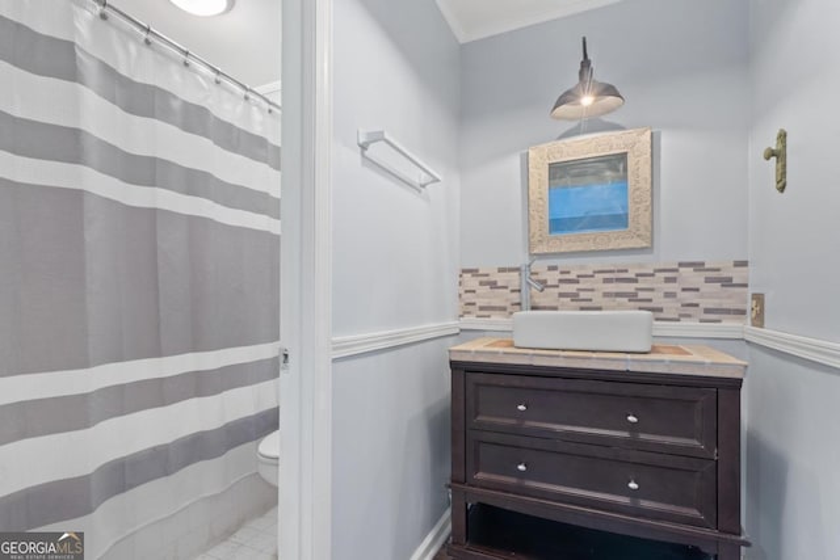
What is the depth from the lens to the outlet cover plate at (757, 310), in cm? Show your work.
Edges: (757, 292), (756, 327)
True size parallel to the image plane ≈ 13.0 cm
Size in pixels = √((757 − 756)² + (327 − 292)²) = 35 px
Focal length ≈ 390 px
Distance = focal length × true size / size in pixels = 390 × 13.0 / 35 = 144.9 cm
